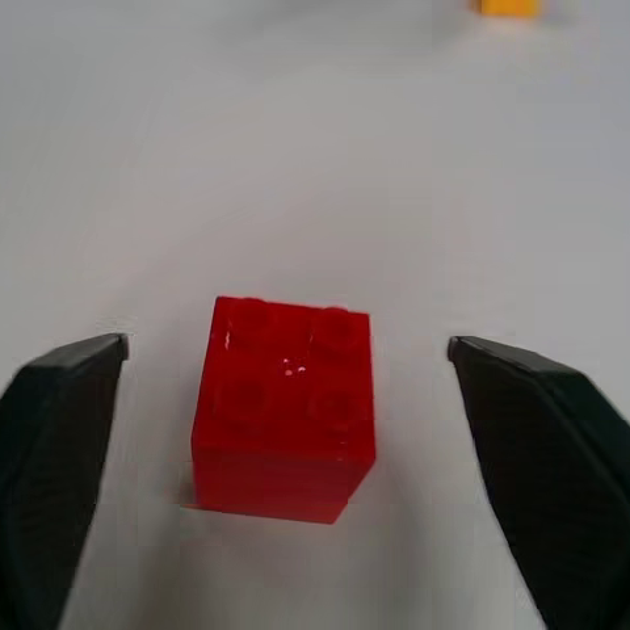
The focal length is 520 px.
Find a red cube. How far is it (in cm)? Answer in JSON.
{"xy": [282, 439], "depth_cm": 8.9}
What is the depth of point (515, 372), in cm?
7.8
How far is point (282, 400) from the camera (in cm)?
9.3
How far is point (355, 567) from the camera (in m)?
0.109
